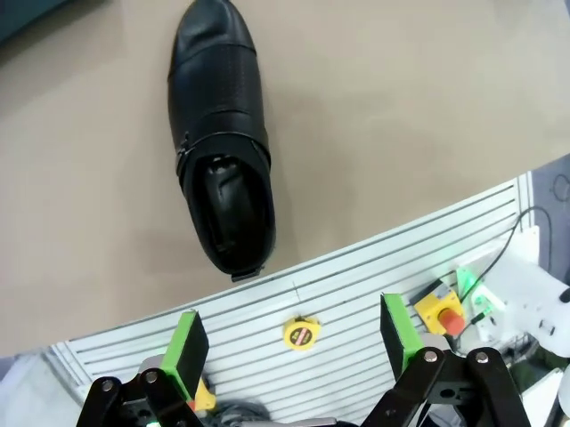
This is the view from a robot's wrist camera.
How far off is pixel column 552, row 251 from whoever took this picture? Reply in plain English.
Around 637 mm.

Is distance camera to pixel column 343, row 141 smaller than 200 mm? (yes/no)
no

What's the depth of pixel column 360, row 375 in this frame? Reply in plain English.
The camera is 607 mm from pixel column 360, row 375.

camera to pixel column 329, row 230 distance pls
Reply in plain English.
Roughly 364 mm.

